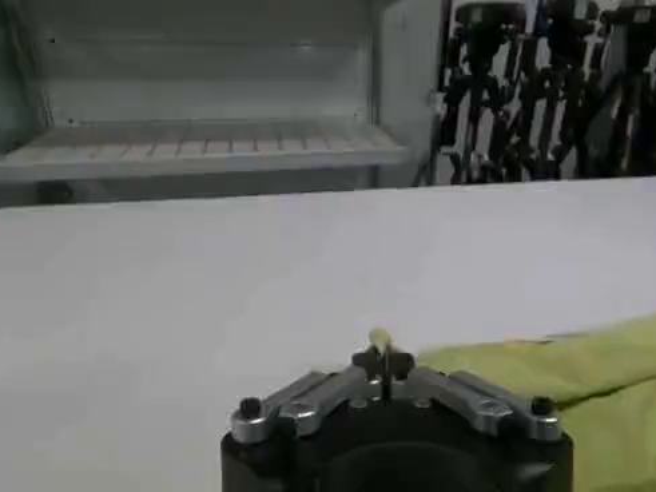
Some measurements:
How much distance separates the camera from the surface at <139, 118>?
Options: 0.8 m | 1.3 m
1.3 m
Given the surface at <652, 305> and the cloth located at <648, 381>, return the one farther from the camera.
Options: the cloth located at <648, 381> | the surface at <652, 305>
the surface at <652, 305>
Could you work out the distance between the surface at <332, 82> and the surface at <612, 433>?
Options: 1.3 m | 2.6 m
1.3 m
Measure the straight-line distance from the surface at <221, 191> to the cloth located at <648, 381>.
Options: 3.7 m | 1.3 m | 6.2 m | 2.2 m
1.3 m
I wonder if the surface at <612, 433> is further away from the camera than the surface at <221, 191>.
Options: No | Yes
No
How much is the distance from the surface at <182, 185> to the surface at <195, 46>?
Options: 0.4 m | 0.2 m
0.4 m
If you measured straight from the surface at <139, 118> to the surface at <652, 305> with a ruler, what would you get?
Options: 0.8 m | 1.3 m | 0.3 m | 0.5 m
1.3 m
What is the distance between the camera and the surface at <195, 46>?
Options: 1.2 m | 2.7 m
1.2 m
